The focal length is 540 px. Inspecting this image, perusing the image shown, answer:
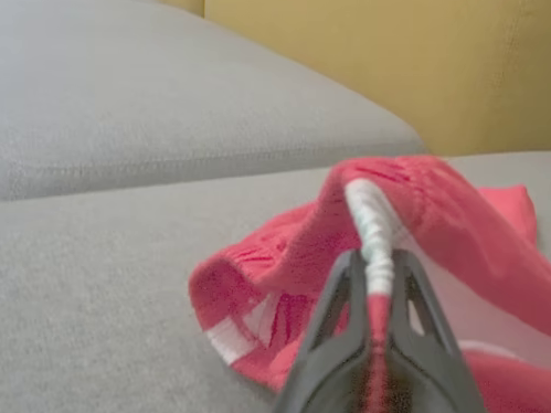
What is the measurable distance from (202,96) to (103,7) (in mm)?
697

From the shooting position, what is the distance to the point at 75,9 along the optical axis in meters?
1.198

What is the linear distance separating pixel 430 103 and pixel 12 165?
1.842 feet

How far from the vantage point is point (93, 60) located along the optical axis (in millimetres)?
822

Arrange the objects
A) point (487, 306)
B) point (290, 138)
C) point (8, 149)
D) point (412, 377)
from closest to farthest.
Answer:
1. point (412, 377)
2. point (487, 306)
3. point (8, 149)
4. point (290, 138)

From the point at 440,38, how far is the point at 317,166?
0.305 meters

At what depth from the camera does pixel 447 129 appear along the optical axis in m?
0.792

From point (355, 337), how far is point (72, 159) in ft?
1.743

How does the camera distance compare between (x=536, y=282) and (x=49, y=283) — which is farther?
(x=49, y=283)

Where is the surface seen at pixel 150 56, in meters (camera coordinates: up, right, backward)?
(0.223, -0.180, -0.858)

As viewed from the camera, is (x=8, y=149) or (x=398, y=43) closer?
(x=8, y=149)

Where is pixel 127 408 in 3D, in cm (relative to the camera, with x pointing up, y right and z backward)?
(-7.8, -5.6, -21.7)

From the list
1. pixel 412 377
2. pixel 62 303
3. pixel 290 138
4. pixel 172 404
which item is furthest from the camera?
pixel 290 138

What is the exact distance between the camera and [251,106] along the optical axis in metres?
0.703

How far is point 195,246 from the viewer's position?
32.9 cm

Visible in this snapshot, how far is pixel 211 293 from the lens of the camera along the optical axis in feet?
0.772

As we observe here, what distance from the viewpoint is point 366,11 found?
0.946 metres

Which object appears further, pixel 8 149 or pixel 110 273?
pixel 8 149

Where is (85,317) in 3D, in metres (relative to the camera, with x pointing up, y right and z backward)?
(-0.051, -0.086, -0.266)

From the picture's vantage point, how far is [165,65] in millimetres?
811

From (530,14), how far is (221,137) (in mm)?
440

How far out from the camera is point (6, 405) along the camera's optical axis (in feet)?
0.711

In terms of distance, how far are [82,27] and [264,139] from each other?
0.551 meters
